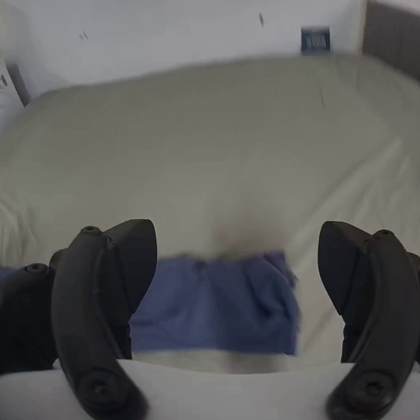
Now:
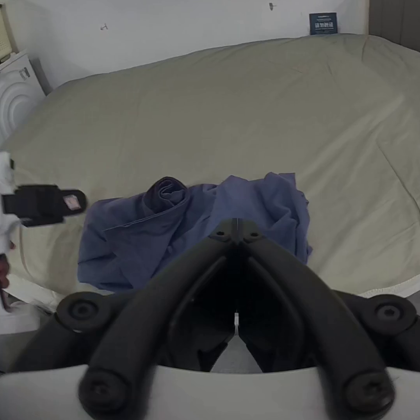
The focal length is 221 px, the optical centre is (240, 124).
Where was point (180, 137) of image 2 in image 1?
[162, 186]
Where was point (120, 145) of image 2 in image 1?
[97, 189]
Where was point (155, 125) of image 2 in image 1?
[135, 167]
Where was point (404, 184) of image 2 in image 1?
hidden
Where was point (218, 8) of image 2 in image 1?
[205, 20]
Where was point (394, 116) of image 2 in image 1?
[391, 165]
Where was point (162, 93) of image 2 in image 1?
[142, 122]
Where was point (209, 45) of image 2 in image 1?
[194, 59]
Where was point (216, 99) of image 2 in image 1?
[200, 136]
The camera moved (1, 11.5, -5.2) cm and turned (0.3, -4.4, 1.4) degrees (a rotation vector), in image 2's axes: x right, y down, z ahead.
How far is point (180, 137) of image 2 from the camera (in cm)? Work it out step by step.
Match in image 1: (162, 186)
Lens distortion: too large to triangulate
Depth by eye ≈ 53.1 cm
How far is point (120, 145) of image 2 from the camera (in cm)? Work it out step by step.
Match in image 1: (97, 189)
Lens distortion: too large to triangulate
Depth by eye ≈ 53.4 cm
